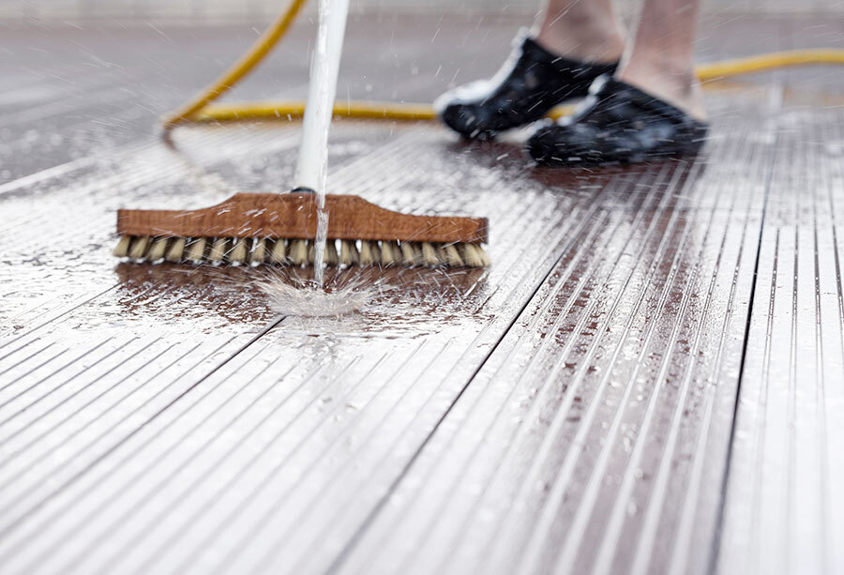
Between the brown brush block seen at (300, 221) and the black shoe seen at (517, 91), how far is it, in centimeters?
68.5 cm
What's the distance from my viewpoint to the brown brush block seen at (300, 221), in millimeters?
1330 mm
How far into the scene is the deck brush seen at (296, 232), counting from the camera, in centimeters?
133.1 cm
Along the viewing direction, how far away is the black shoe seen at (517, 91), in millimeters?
1954 mm
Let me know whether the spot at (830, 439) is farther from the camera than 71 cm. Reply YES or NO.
YES
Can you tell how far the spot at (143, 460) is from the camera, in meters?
0.979 m
